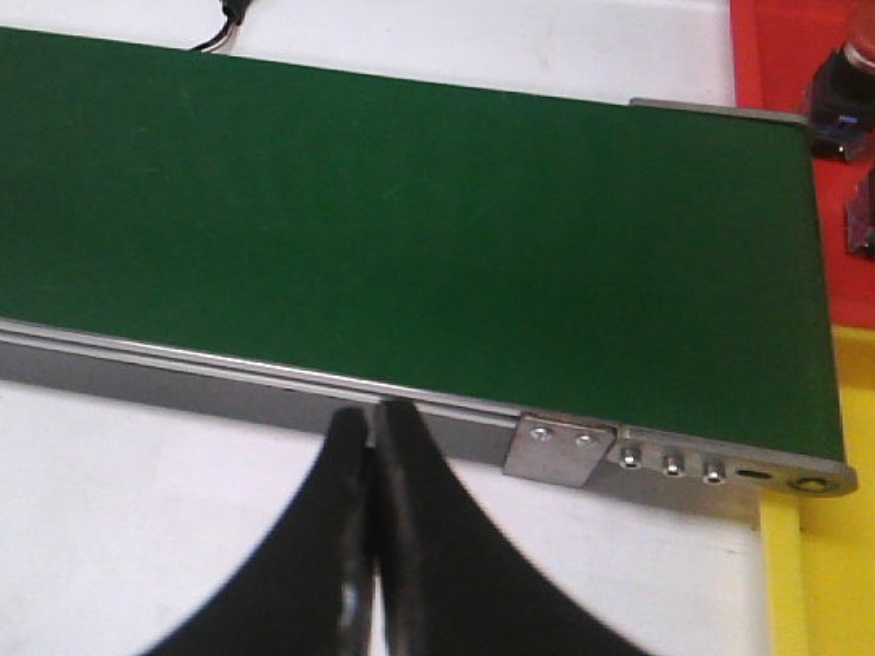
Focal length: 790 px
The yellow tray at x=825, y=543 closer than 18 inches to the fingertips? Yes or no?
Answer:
Yes
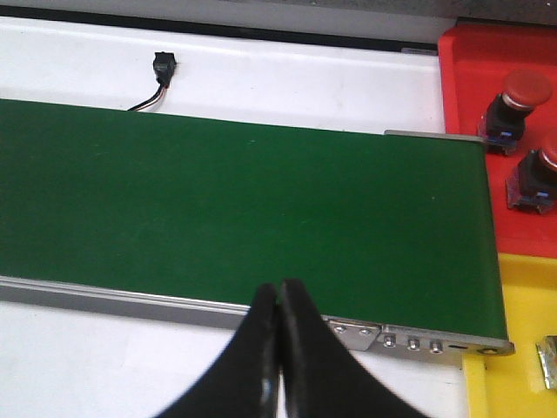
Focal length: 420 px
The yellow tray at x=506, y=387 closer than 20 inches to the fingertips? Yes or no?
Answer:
Yes
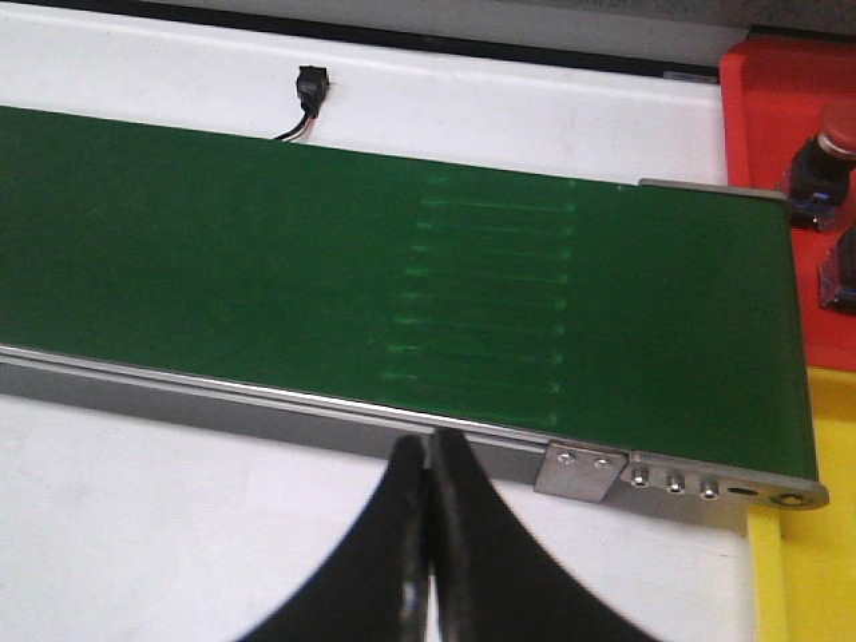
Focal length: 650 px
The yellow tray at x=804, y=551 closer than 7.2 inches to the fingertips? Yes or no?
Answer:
No
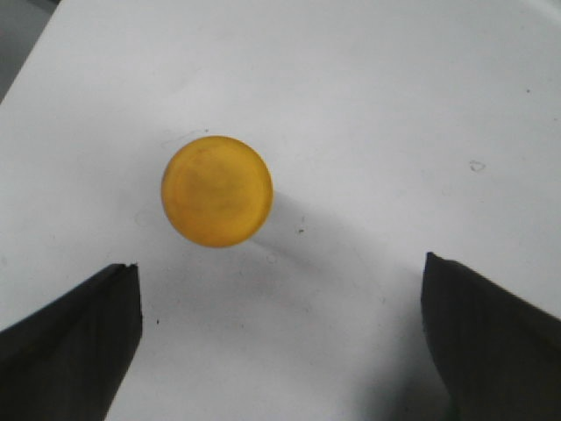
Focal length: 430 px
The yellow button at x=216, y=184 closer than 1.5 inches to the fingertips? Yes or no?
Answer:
No
